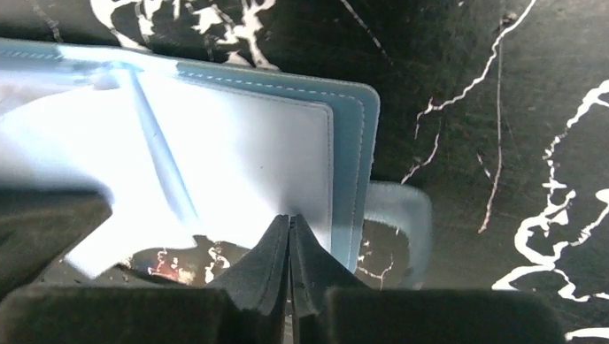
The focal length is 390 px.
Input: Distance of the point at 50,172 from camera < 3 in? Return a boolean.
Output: False
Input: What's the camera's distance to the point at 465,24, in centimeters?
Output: Estimated at 8.5 cm.
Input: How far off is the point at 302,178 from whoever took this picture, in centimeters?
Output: The camera is 13.3 cm from the point at 302,178.
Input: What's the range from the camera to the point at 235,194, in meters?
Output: Approximately 0.152 m.
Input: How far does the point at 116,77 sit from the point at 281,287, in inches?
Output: That's roughly 3.3 in.
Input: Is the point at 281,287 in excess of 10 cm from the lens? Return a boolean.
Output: False
